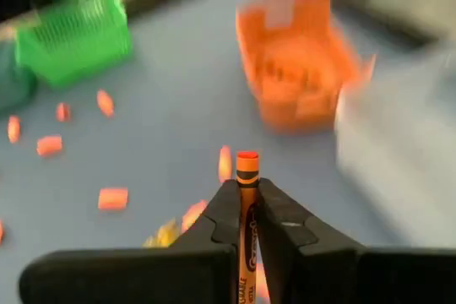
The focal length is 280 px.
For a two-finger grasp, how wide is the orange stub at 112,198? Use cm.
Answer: About 2.8 cm
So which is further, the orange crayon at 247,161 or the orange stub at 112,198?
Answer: The orange stub
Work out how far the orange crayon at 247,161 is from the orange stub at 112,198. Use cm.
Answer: About 20.7 cm
